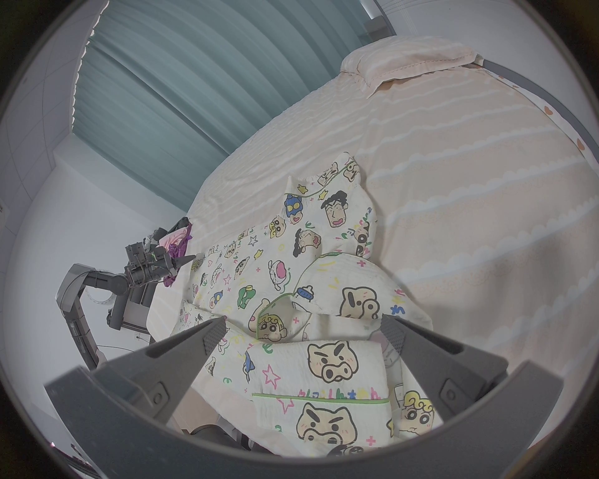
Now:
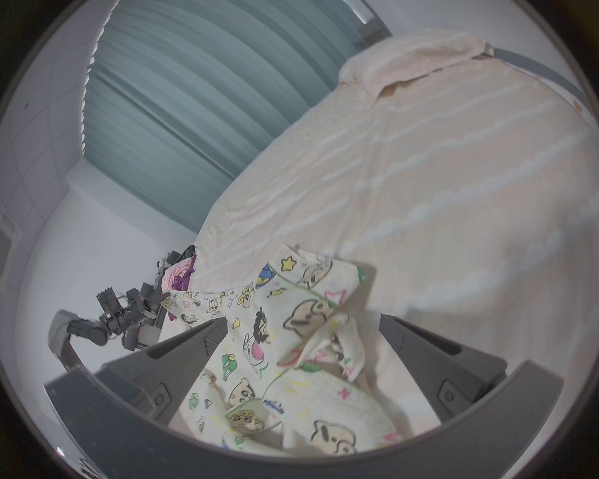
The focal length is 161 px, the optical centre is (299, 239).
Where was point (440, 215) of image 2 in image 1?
[414, 168]
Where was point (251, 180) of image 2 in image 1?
[252, 153]
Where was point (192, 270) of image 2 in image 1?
[189, 237]
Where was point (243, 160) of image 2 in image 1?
[239, 137]
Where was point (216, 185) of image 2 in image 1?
[208, 160]
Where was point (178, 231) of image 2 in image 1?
[164, 207]
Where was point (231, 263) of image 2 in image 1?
[240, 218]
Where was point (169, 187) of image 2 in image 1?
[159, 162]
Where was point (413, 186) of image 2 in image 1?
[397, 152]
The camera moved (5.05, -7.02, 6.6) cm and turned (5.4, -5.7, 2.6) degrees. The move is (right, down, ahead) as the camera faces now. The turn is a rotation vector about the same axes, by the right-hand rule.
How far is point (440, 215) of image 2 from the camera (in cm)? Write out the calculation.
Match in image 1: (414, 168)
Lens distortion: too large to triangulate
Depth ≈ 11.4 cm
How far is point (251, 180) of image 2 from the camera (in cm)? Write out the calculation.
Match in image 1: (252, 153)
Lens distortion: too large to triangulate
Depth ≈ 74.4 cm
